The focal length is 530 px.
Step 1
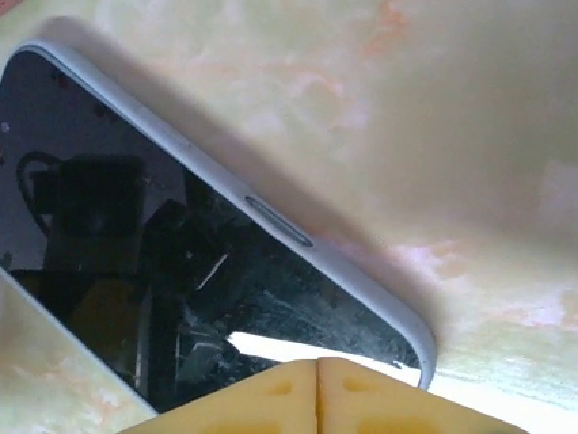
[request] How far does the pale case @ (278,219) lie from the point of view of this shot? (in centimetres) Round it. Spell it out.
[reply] fourteen centimetres
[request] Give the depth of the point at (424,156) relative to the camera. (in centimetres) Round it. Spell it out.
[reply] twelve centimetres
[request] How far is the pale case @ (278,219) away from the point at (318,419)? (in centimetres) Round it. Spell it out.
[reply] seven centimetres
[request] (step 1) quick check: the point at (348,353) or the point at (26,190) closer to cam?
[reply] the point at (348,353)
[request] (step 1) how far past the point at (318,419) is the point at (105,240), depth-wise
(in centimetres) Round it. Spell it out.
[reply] eight centimetres
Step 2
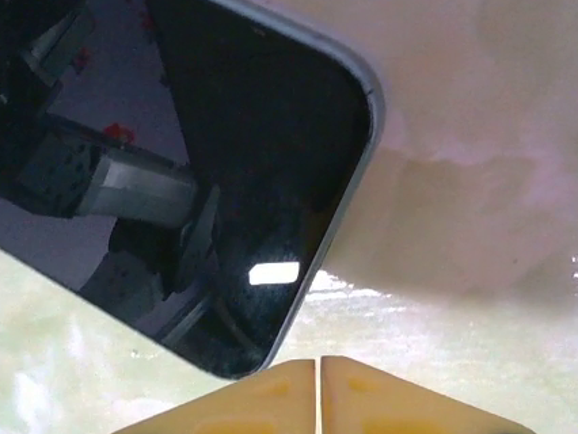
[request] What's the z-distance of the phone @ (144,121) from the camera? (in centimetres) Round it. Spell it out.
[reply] ten centimetres
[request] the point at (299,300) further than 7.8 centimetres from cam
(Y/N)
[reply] Y
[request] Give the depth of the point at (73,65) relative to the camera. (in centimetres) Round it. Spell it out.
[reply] ten centimetres
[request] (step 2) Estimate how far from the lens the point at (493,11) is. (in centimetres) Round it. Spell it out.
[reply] nine centimetres
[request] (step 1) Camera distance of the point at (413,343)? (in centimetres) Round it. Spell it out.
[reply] twelve centimetres
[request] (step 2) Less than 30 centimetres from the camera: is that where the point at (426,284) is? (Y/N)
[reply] Y
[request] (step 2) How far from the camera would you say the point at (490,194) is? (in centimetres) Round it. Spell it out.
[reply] ten centimetres
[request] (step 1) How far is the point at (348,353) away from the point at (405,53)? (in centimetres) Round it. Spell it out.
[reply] seven centimetres
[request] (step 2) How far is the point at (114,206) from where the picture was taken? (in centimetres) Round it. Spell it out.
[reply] eleven centimetres
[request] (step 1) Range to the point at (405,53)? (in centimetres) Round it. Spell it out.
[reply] twelve centimetres
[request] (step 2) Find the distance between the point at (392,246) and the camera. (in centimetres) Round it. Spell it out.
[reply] eleven centimetres
